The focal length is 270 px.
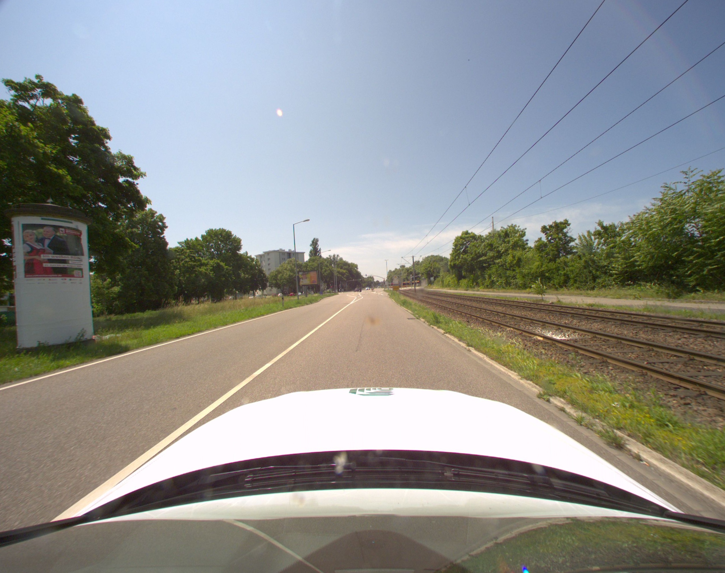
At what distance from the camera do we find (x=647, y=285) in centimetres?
1748

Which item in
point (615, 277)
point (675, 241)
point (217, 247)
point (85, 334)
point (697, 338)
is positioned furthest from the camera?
point (217, 247)

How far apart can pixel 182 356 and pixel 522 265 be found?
1352 inches

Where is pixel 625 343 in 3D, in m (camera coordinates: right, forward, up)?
(5.88, 6.19, -1.32)

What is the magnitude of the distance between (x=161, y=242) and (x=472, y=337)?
45.6m

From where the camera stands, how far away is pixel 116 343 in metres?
7.75

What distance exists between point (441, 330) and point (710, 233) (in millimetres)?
15607

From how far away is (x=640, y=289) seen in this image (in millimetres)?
17875

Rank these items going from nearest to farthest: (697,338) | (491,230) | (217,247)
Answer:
1. (697,338)
2. (491,230)
3. (217,247)

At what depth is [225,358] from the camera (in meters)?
6.32

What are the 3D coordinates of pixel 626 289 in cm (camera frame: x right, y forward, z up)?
(1778, 1863, -30)

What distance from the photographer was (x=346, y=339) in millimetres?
8295

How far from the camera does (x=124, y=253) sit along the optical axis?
17.9 meters

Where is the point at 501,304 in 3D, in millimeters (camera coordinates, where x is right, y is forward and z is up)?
(8424, 17072, -1235)

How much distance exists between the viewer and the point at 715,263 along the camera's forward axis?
534 inches

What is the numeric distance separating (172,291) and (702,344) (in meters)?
49.3

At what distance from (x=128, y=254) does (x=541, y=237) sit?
36506mm

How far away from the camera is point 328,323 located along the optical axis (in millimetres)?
12246

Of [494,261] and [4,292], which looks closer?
[4,292]

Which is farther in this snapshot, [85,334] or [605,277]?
[605,277]

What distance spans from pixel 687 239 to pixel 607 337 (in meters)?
14.4

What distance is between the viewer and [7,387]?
4877mm

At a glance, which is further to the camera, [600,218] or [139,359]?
[600,218]
